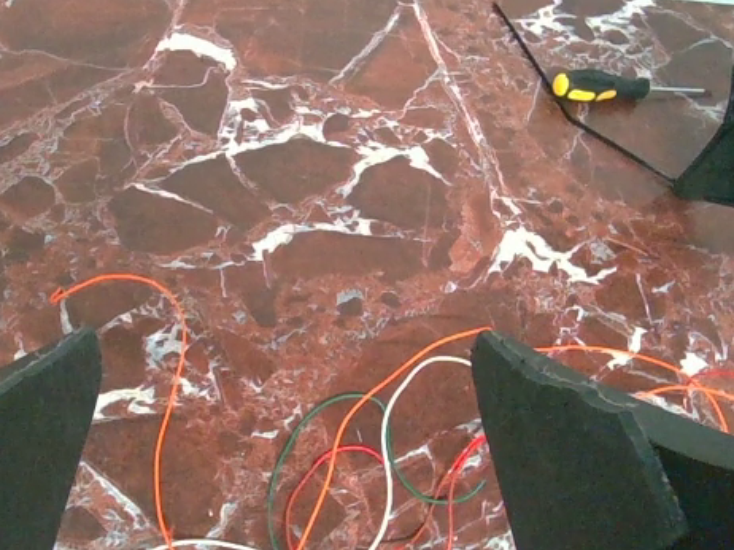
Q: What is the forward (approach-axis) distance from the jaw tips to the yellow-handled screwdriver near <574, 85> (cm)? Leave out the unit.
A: 33.7
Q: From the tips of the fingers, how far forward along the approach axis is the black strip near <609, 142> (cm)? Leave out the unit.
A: 30.5
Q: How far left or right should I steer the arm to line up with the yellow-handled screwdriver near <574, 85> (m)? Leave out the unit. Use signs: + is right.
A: 0.232
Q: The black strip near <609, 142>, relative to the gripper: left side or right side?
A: right
